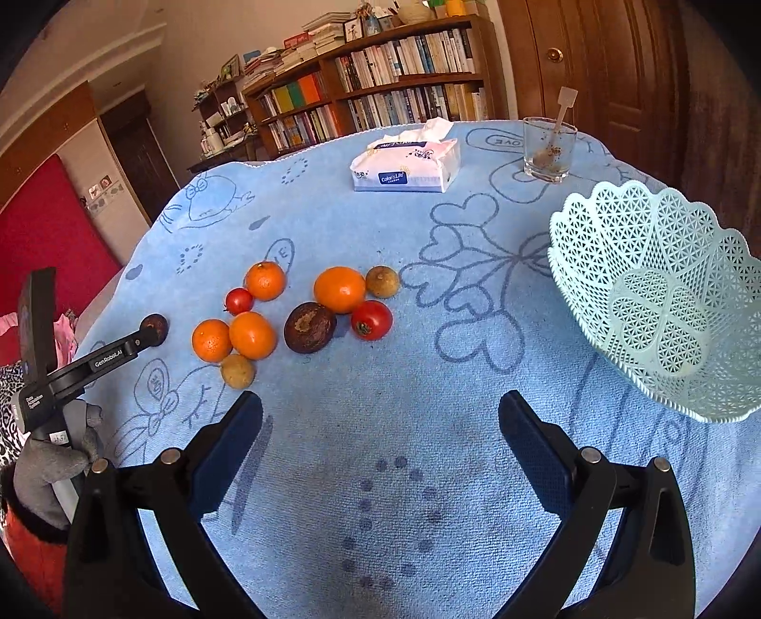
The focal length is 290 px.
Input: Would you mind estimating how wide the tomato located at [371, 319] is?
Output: 2.9 centimeters
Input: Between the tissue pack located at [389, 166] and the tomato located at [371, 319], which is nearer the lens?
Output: the tomato
